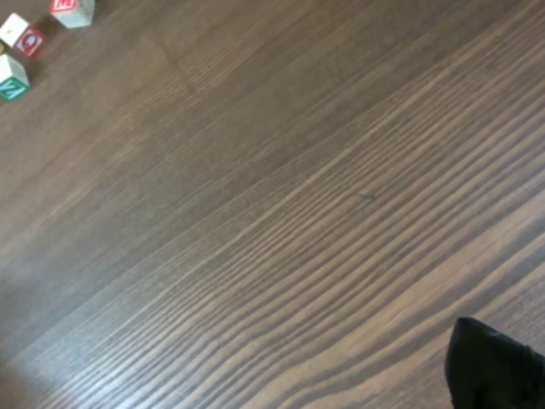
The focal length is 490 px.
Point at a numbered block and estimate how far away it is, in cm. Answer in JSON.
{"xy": [73, 3], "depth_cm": 48.5}
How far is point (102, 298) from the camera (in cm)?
41.5
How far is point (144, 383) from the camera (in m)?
0.383
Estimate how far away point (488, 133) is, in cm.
35.4
